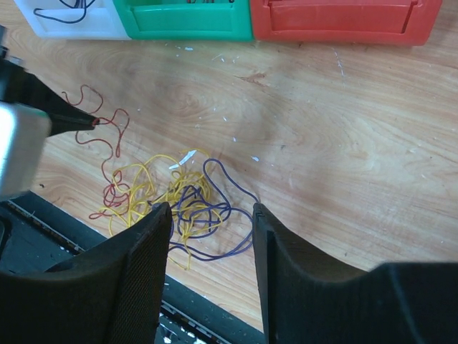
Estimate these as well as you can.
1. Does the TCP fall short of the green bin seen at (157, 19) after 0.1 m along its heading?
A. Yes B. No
A
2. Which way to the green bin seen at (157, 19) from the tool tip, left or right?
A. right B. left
B
